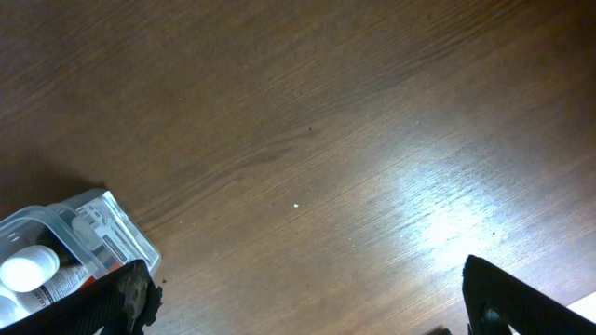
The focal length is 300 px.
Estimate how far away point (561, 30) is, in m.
0.319
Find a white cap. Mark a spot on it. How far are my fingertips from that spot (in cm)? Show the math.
Where the fingertips would meet: pixel (294, 277), depth ≈ 9.5 cm
White cap: pixel (30, 266), depth ≈ 22.1 cm
Forward = object depth - fingertip depth = 22.1 - 9.5 = 12.6 cm
Right of the fingertips ≈ -19.5 cm
Down from the fingertips ≈ 3.9 cm
Straight-line distance = √(forward² + right² + down²) = √(12.6² + (-19.5)² + 3.9²) = 23.5 cm
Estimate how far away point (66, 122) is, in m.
0.309
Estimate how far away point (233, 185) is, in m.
0.336
